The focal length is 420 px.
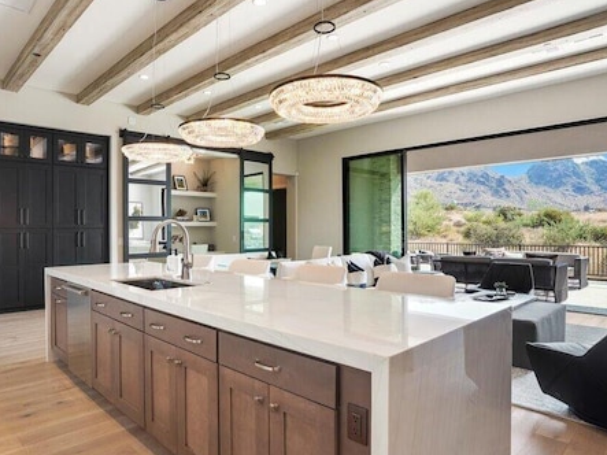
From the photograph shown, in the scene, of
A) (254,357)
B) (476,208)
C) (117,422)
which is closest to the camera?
(254,357)

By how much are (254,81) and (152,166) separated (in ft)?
8.09

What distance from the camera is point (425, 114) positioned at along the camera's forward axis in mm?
7423

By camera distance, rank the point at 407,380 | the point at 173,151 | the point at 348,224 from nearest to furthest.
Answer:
the point at 407,380, the point at 173,151, the point at 348,224

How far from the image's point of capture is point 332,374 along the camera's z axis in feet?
4.12

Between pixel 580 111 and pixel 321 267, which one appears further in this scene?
pixel 580 111

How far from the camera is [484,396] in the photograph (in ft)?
5.30

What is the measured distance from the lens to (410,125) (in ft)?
25.1

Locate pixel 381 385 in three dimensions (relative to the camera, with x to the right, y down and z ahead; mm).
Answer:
(205, 422, 1126)

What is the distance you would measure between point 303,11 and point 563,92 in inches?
162

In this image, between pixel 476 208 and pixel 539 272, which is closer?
pixel 539 272

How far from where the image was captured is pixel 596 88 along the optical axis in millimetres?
5784

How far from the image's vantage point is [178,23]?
3.94 m

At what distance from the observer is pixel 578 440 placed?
2.45 meters

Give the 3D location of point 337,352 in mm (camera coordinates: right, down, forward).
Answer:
(96, 363, 1216)

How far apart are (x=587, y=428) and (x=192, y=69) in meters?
5.37

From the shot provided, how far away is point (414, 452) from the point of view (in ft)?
4.02

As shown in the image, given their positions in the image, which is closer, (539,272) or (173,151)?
(173,151)

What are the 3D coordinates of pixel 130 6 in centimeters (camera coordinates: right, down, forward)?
(-161, -205, 382)

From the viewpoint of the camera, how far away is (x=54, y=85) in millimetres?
5887

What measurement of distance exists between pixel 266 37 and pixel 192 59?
1.14m

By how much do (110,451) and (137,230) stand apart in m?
5.30

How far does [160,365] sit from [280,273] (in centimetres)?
299
